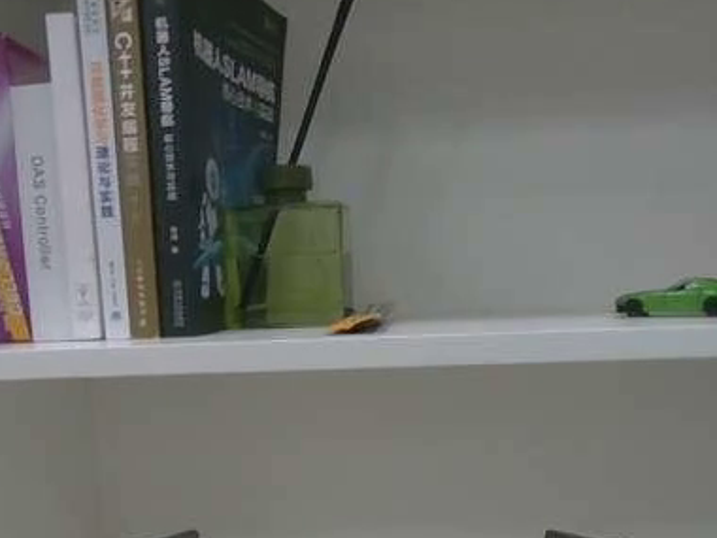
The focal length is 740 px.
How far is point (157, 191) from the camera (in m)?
0.48
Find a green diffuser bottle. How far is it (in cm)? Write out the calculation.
Position in the image: (283, 246)
Endpoints: (224, 248), (345, 244)
Size in the image = sqrt((345 - 224)^2 + (248 - 244)^2) = 121 px
Physical size ≈ 8.8 cm
Depth = focal length * physical size / size in the image = 740 * 8.8 / 121 = 53.8 cm
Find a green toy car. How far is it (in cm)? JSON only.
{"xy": [695, 297], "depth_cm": 46.8}
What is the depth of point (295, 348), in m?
0.43
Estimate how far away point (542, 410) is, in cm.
65.5
